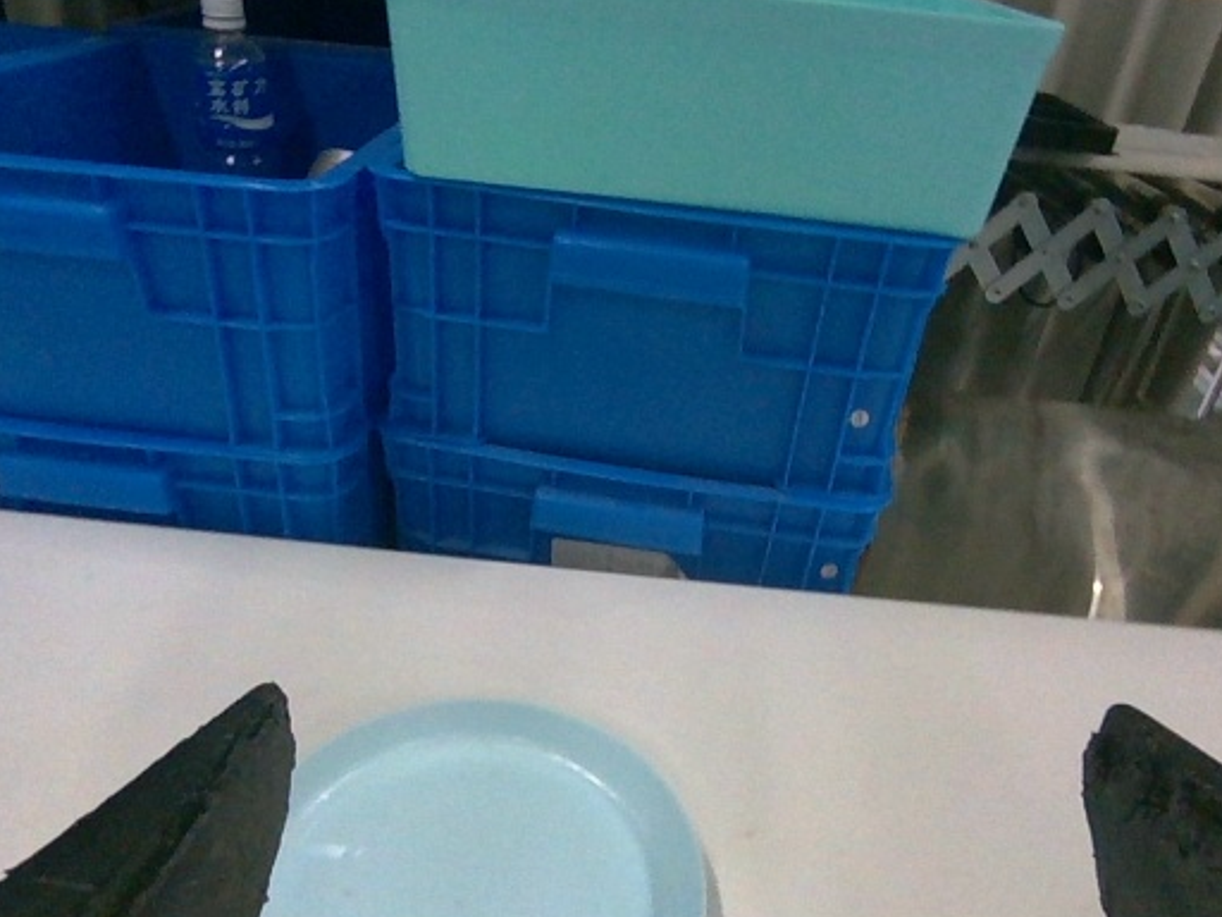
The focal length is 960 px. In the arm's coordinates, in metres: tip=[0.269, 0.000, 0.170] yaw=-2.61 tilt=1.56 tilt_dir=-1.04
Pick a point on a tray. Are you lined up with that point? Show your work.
Tray: pixel (480, 879)
Where the gripper would land if it went straight down: below the picture
Gap right in the picture ≈ -0.043 m
Gap up in the picture ≈ 0.177 m
Picture right, in the arm's axes = (cos(yaw), sin(yaw)) = (cos(-2.61), sin(-2.61)) = (-0.862, -0.507)
Picture up, in the arm's axes = (-sin(yaw), cos(yaw)) = (0.507, -0.862)
Move = gap right × picture right + gap up × picture up = -0.043 × (-0.862, -0.507) + 0.177 × (0.507, -0.862) = (0.127, -0.131) m
New position = tip + move = (0.269, 0.000) + (0.127, -0.131) = (0.396, -0.131) m
Length of the move = √(0.127² + (-0.131)²) = 0.182 m
Lined up (within 0.02 m)? 0.182 ≥ 0.02, so no
